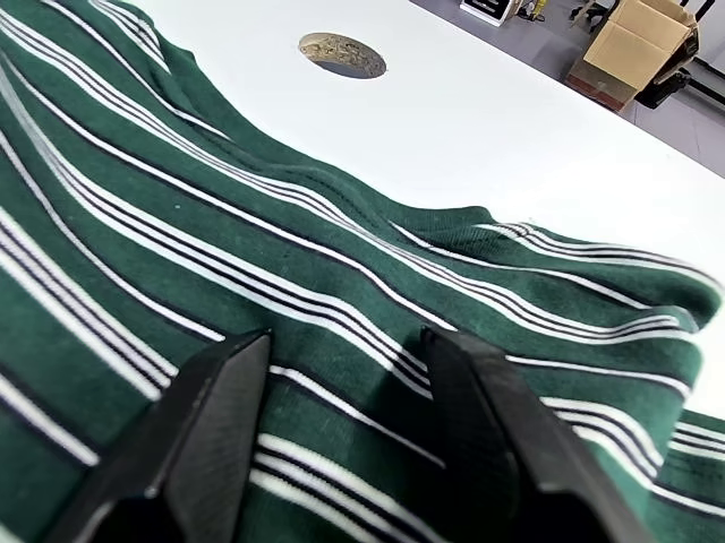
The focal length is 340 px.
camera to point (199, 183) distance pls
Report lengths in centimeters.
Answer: 12 cm
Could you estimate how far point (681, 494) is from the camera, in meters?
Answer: 0.09 m
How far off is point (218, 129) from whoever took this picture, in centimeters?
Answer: 15 cm
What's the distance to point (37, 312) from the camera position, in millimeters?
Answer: 86 mm
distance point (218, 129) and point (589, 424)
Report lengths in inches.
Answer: 7 in
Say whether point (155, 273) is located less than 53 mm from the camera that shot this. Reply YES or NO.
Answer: NO
